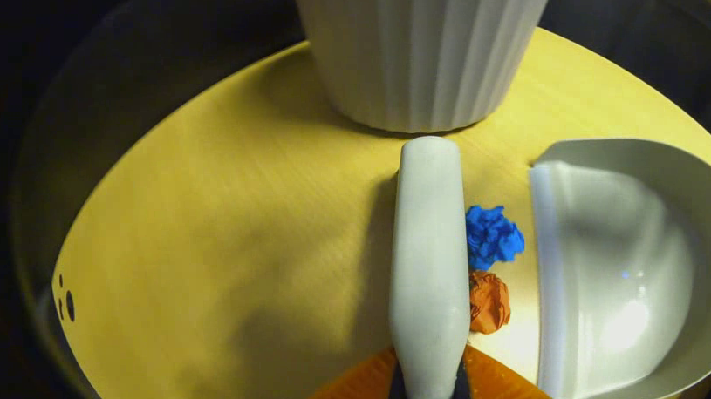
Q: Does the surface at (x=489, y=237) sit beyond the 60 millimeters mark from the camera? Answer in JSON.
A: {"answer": true}
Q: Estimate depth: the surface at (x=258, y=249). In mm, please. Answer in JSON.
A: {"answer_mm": 197}
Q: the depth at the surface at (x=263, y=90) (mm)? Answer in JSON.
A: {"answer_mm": 307}
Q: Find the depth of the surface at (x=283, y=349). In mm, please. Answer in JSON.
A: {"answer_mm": 158}
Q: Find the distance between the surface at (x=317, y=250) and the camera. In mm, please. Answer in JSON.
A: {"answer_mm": 188}
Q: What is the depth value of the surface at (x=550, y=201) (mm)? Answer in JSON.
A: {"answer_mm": 171}
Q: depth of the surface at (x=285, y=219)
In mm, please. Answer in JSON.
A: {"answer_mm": 206}
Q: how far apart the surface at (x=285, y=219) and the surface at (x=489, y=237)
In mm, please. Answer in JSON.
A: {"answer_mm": 143}
